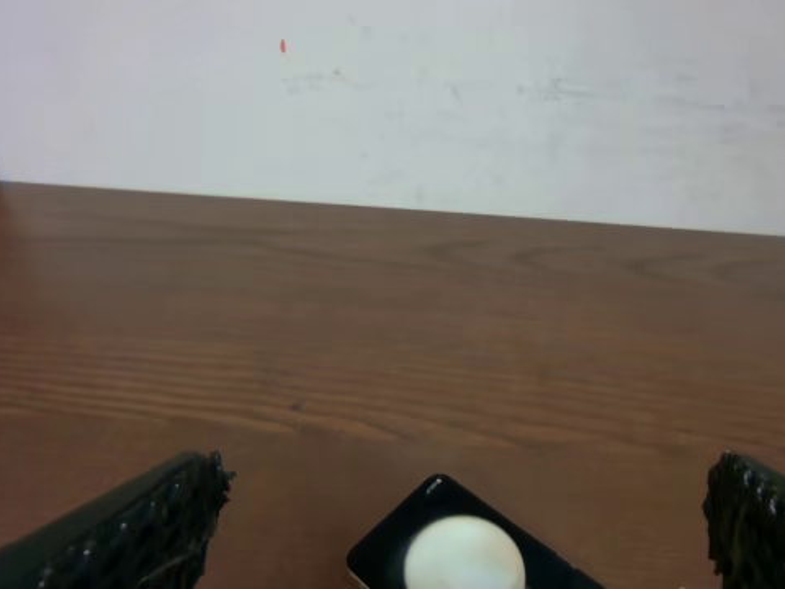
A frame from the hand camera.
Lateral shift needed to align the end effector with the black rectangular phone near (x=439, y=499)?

Left: 1.4 centimeters

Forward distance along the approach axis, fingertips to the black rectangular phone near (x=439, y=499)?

13.2 centimeters

